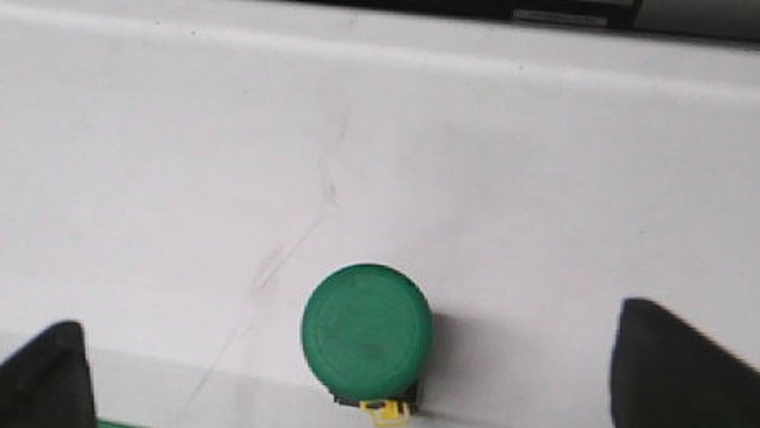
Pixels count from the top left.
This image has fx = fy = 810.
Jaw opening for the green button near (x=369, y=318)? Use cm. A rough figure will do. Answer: 4 centimeters
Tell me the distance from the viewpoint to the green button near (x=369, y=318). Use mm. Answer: 231 millimeters
